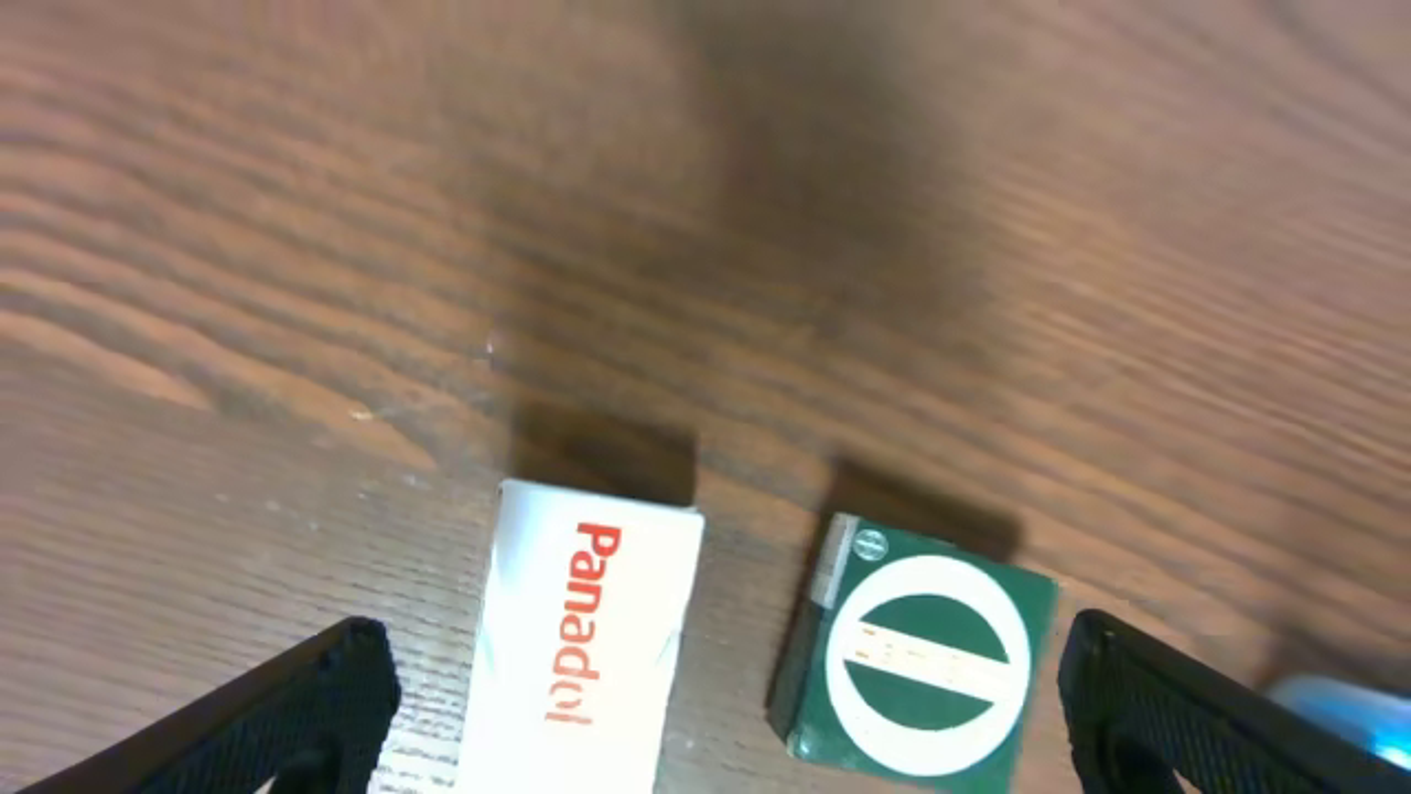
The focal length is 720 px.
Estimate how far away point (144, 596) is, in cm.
18.3
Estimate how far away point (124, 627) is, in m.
0.182
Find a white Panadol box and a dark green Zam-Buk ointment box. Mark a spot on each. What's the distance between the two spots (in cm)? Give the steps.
White Panadol box: pixel (596, 552), depth ≈ 17.3 cm
Dark green Zam-Buk ointment box: pixel (913, 651), depth ≈ 18.6 cm
Gap across the image ≈ 8.6 cm
Depth gap = 18.6 - 17.3 = 1.3 cm
Distance = √(gap across the image² + depth gap²) = √(8.6² + 1.3²) = 8.7 cm
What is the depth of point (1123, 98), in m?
0.239
